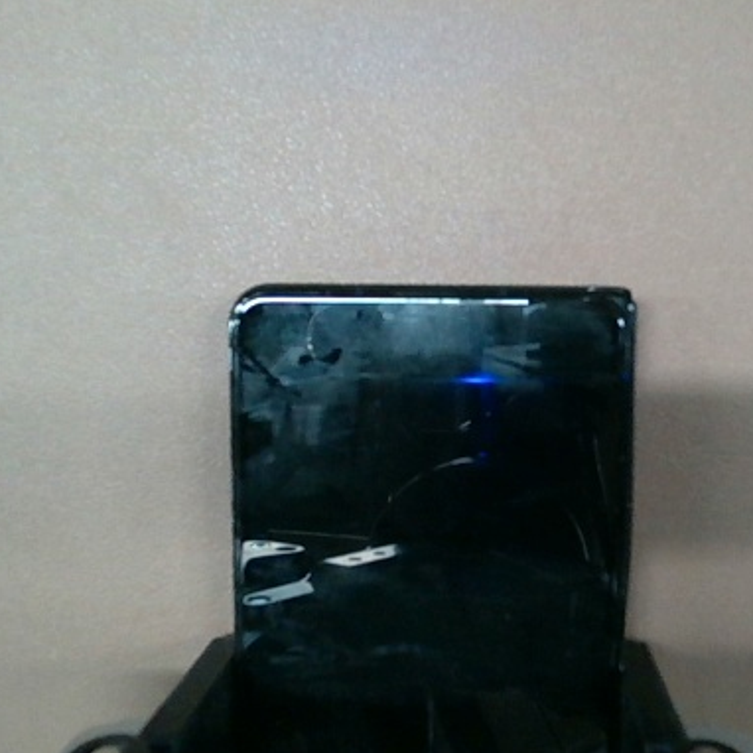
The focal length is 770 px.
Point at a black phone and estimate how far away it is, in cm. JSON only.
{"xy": [434, 436], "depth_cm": 13.5}
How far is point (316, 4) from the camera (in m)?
0.138
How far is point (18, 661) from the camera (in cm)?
15.0
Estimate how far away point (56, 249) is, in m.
0.143
